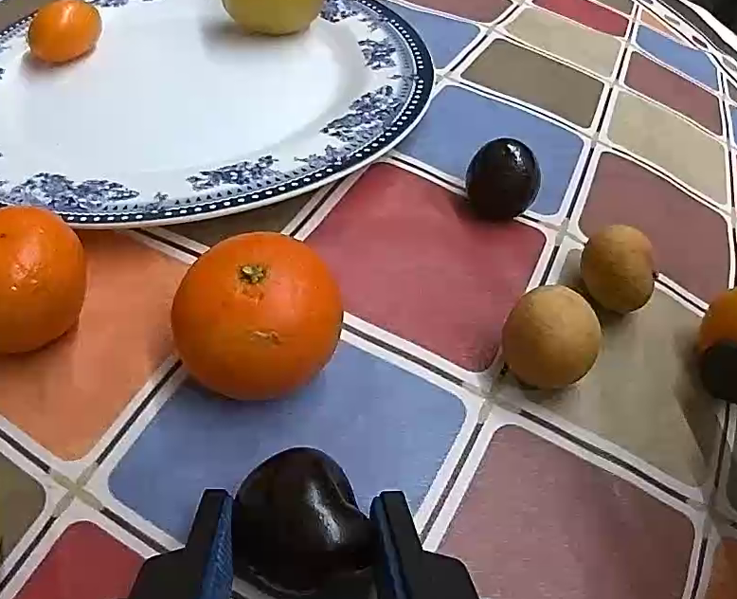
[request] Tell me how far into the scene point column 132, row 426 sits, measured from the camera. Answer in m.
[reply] 0.132 m.
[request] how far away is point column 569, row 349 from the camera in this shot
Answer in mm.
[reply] 141 mm.
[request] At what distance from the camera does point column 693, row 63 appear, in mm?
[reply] 348 mm.
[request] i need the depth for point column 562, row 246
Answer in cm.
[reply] 19.3 cm.
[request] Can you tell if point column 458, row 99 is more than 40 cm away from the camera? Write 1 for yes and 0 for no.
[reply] 0
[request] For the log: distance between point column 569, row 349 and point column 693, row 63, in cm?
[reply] 33.3 cm.
